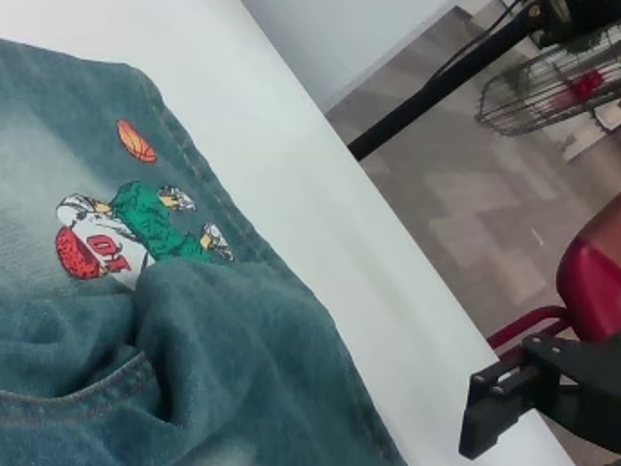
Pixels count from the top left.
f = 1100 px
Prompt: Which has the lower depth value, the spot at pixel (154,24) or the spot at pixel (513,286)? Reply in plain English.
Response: The spot at pixel (154,24) is nearer the lens.

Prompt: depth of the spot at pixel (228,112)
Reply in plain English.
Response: Somewhere near 706 mm.

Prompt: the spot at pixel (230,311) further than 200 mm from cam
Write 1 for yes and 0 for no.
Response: 1

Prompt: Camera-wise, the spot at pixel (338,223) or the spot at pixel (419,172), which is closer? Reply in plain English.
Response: The spot at pixel (338,223).

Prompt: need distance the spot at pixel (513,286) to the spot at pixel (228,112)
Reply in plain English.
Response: 2918 mm or so.

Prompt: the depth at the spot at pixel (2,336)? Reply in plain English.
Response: It's 310 mm away.

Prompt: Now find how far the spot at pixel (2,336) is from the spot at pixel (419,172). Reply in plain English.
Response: That's roughly 3239 mm.

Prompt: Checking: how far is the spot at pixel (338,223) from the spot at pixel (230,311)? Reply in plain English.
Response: They're about 318 mm apart.

